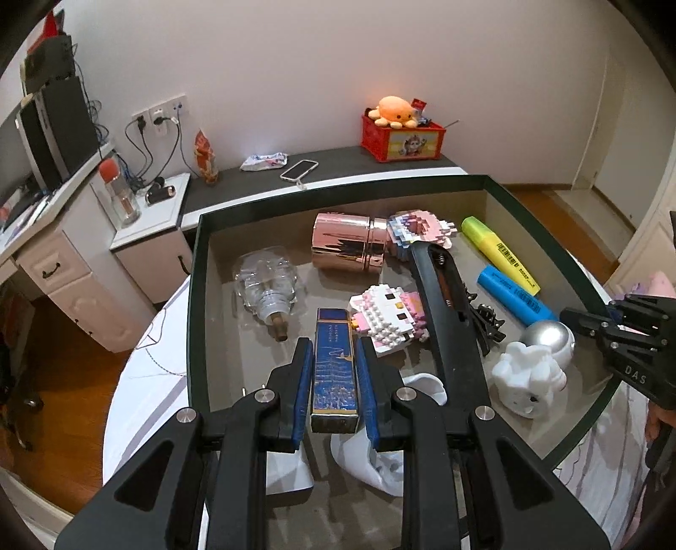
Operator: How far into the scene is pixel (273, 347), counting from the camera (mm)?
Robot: 171 millimeters.
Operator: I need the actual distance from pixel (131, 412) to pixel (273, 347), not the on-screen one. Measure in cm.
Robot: 13 centimeters.
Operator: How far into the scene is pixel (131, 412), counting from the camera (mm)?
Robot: 132 millimeters.
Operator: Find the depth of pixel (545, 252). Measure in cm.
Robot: 17 centimeters.
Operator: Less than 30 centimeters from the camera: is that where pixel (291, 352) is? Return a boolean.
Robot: True
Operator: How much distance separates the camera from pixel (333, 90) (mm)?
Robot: 891 millimeters.
